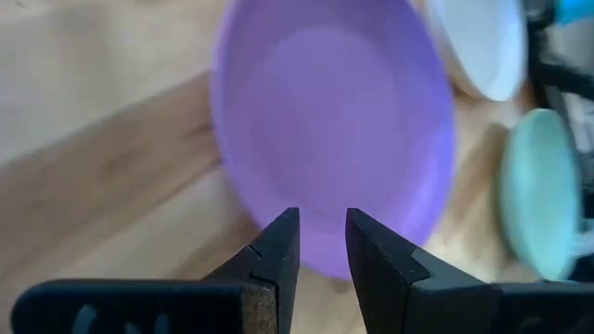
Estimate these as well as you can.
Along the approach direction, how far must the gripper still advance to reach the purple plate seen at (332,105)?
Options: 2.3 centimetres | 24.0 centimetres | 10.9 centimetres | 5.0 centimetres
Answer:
10.9 centimetres
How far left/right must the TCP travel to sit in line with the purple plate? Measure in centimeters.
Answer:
Right by 1.2 centimetres
